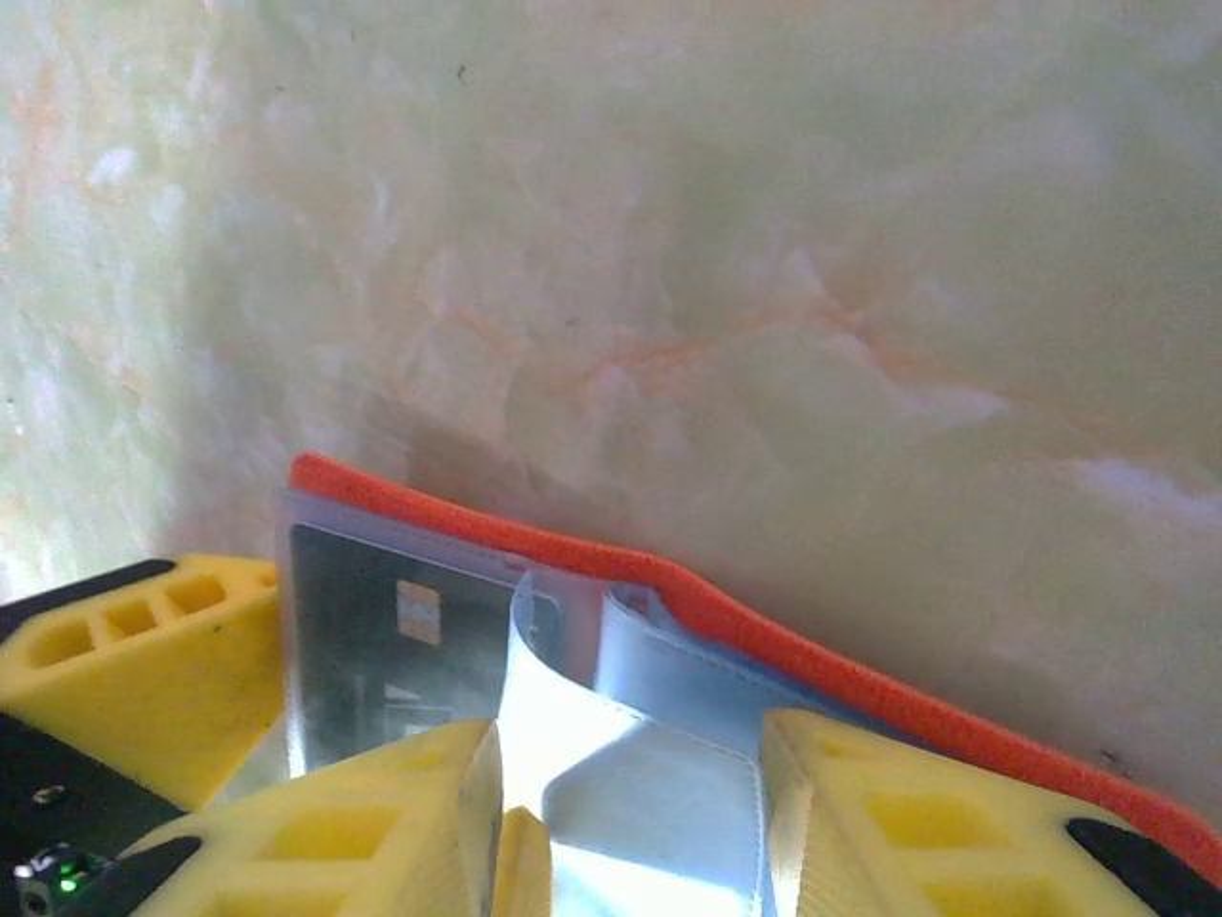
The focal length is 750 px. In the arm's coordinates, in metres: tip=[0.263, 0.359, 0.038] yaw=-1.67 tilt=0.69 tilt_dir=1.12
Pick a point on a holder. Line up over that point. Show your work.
Holder: pixel (764, 639)
Where the gripper would land: (705, 692)
Offset right in the image: about 0.008 m
Offset up in the image: about 0.010 m
Image right, in the arm's axes = (cos(yaw), sin(yaw)) = (cos(-1.67), sin(-1.67)) = (-0.099, -0.995)
Image up, in the arm's axes = (-sin(yaw), cos(yaw)) = (0.995, -0.099)
Move = offset right * image right + offset up * image up = 0.008 * (-0.099, -0.995) + 0.010 * (0.995, -0.099) = (0.009, -0.009) m
New position = tip + move = (0.263, 0.359) + (0.009, -0.009) = (0.272, 0.350) m
Distance to move = sqrt(0.009^2 + (-0.009)^2) = 0.013 m
Already lined up (within 0.02 m)? 0.013 < 0.02, so yes
